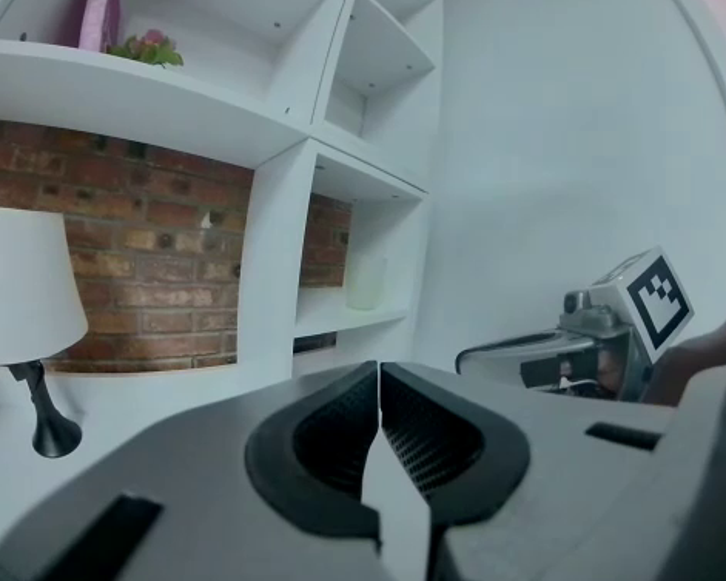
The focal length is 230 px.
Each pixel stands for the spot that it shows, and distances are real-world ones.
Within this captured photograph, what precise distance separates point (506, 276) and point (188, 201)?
0.727 m

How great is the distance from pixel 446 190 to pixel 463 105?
0.273 m

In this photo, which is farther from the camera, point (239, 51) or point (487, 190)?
point (487, 190)

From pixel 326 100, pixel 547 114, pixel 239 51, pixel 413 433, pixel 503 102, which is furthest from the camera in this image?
pixel 503 102

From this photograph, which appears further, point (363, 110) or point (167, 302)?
point (363, 110)

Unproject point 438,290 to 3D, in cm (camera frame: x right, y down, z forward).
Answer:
(20.6, 0.3, 61.9)

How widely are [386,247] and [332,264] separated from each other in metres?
0.242

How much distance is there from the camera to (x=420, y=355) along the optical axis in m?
0.669

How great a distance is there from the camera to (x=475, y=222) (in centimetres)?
53.3

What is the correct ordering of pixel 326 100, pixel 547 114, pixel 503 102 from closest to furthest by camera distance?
pixel 326 100 < pixel 547 114 < pixel 503 102

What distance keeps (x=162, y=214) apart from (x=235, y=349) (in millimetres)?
355

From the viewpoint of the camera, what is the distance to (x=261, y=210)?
0.356 m

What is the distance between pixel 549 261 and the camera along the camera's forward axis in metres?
0.421

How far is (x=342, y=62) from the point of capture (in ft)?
1.317

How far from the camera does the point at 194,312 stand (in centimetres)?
46.8

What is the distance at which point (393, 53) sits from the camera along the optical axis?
1.157ft

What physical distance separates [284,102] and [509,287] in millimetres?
591

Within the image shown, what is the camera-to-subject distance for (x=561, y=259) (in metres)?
0.403

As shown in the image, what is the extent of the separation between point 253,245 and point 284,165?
0.150 m

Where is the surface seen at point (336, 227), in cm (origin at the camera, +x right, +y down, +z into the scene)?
(-8.1, -19.2, 68.7)

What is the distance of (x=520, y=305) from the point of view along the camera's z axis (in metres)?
0.474

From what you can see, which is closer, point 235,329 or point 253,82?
point 253,82

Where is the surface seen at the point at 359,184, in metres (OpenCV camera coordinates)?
(-0.007, -0.192, 0.392)
